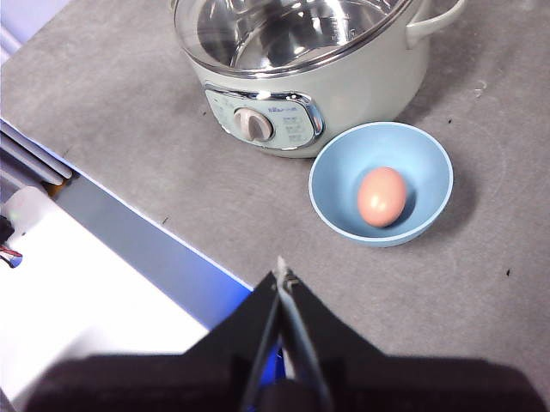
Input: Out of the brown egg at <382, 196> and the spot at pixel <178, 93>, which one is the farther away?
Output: Farther: the spot at pixel <178, 93>
